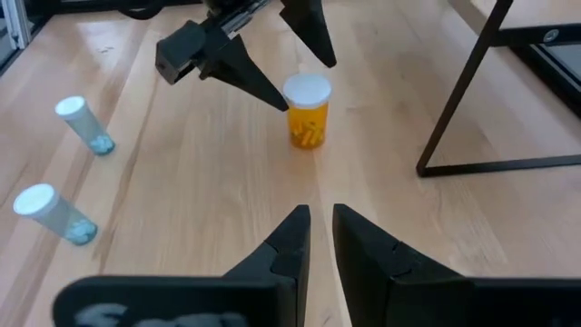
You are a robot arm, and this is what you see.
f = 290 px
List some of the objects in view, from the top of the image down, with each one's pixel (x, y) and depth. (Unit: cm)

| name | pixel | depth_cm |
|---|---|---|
| black metal frame | [491, 35] | 17.3 |
| black metal frame | [4, 64] | 42.9 |
| black metal frame | [556, 74] | 35.7 |
| orange pill bottle | [308, 95] | 26.5 |
| clear pill bottle | [75, 111] | 27.0 |
| clear pill bottle | [40, 203] | 21.0 |

